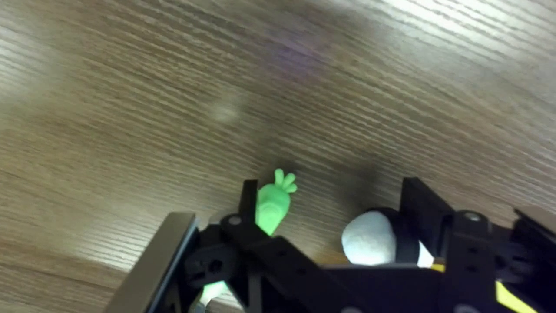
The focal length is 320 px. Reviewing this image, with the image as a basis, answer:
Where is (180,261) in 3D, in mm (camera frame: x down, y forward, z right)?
(32, 97, -30)

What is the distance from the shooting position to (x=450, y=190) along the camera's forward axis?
0.621 ft

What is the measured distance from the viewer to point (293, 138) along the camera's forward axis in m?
0.177

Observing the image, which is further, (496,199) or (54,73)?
(496,199)

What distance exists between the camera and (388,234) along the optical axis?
0.159 metres

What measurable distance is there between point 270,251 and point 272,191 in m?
0.082

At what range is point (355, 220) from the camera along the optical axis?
0.172 meters

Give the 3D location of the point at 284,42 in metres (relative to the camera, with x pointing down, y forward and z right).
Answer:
(-0.057, 0.159, 0.003)

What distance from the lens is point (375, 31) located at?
0.517 ft

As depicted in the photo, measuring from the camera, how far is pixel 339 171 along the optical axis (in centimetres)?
18.5

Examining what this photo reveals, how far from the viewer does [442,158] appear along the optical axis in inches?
7.17

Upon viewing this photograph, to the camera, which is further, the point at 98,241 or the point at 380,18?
the point at 98,241

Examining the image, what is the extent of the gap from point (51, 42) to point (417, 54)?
18.3cm

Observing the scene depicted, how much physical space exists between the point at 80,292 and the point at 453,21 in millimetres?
277

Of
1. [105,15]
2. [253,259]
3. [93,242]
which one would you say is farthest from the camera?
[93,242]

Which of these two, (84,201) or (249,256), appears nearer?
(249,256)

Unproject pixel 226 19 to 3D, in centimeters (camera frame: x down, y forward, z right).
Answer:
(-6.7, 15.5, -2.5)

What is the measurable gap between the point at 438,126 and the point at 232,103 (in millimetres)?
113

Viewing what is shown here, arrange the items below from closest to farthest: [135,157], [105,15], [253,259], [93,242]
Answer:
[253,259], [105,15], [135,157], [93,242]

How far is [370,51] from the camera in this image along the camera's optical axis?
0.161m

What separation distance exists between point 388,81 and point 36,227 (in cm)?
22.5

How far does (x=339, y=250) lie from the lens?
20.4 cm
